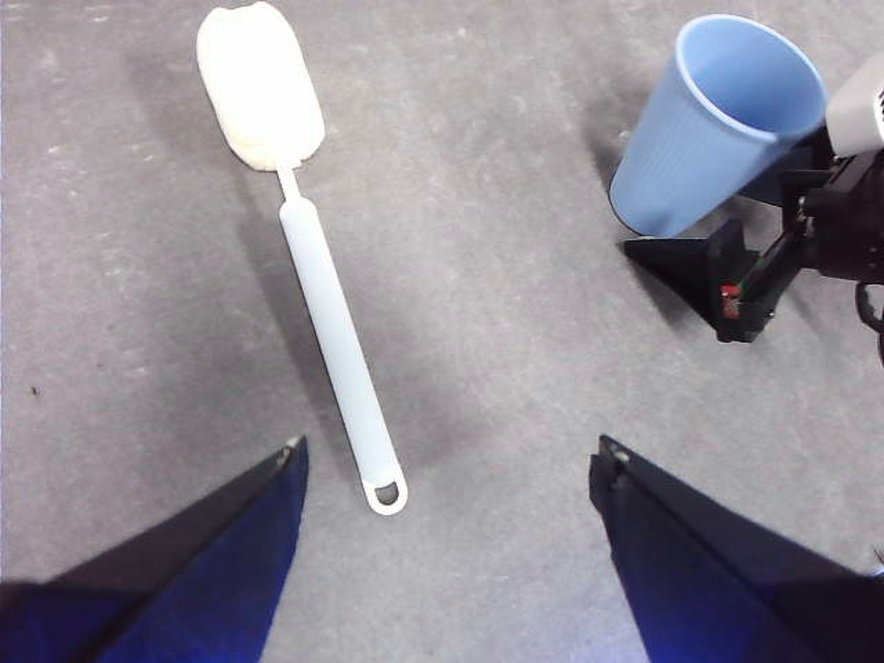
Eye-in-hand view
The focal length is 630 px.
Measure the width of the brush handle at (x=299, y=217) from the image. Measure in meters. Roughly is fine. It's about 0.02 m across.
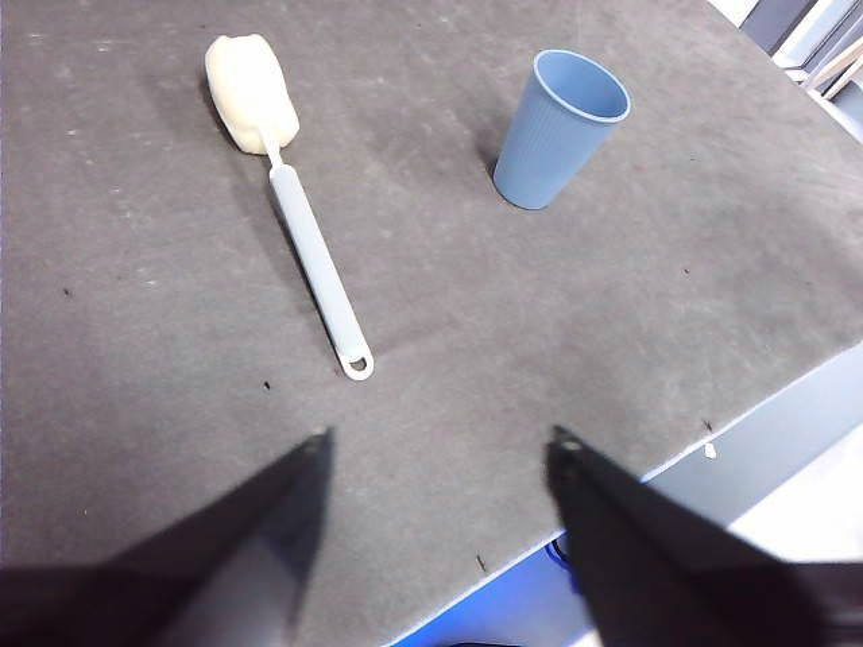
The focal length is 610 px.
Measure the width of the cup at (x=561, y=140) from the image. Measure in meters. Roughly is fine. It's about 0.07 m across.
